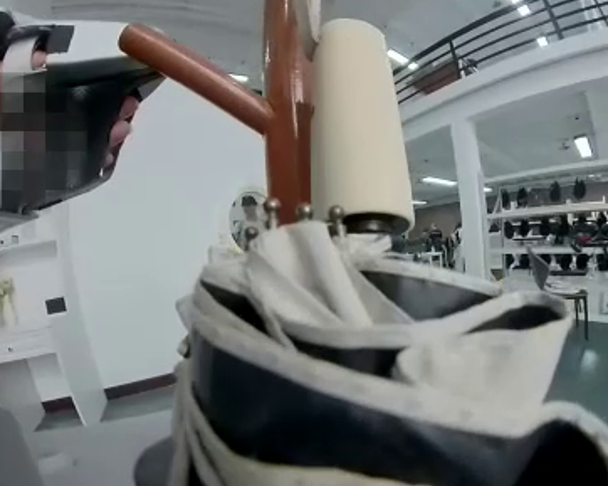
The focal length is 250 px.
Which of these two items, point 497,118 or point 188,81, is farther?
point 497,118

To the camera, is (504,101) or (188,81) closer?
(188,81)

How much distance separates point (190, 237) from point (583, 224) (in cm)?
378.0

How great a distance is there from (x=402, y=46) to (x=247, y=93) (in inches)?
214.19

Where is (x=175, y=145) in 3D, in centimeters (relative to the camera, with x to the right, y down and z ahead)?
(-113.9, -85.8, 217.9)

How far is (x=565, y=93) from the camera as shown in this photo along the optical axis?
1.57 metres

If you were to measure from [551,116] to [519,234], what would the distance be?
1553mm

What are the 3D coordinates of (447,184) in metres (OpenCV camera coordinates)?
(3.032, -1.361, 4.915)

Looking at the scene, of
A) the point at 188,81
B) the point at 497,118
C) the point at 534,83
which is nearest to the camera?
the point at 188,81

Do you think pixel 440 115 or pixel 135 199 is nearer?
pixel 135 199

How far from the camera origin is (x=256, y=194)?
254.0cm

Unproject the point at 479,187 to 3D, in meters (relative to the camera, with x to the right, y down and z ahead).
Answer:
(2.017, -0.720, 2.535)

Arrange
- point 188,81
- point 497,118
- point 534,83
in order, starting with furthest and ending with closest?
1. point 497,118
2. point 534,83
3. point 188,81

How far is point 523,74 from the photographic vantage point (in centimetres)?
181.9

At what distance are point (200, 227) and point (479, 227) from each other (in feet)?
9.74

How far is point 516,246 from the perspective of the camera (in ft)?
8.15

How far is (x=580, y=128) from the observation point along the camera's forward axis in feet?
6.65

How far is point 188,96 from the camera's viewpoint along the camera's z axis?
7.509 ft

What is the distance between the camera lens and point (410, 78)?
3.48 meters

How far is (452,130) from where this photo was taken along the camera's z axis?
2723 mm

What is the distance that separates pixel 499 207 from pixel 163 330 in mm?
3892

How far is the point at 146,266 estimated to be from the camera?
6.604 ft

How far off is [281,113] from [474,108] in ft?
10.93
